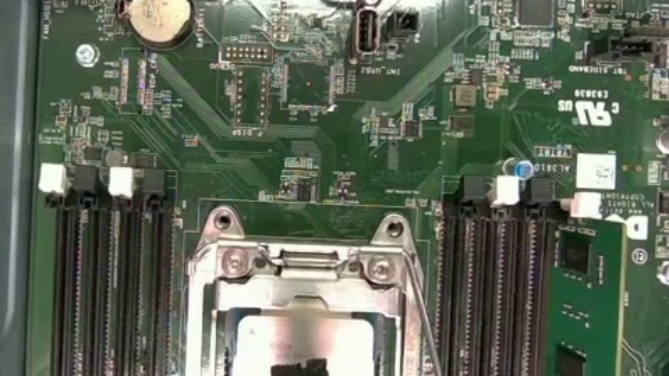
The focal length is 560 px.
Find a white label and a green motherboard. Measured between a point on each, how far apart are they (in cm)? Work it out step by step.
White label: pixel (595, 169), depth ~ 18.1 cm
Green motherboard: pixel (273, 94), depth ~ 18.0 cm
Difference in the image plane ~ 10.9 cm
Depth difference = 18.1 - 18.0 = 0.1 cm
Straight-line distance = sqrt(difference in the image plane**2 + depth difference**2) = sqrt(10.9**2 + 0.1**2) = 10.9 cm
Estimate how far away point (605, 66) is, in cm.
18.1
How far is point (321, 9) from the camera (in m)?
0.18
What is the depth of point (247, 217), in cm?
18.0
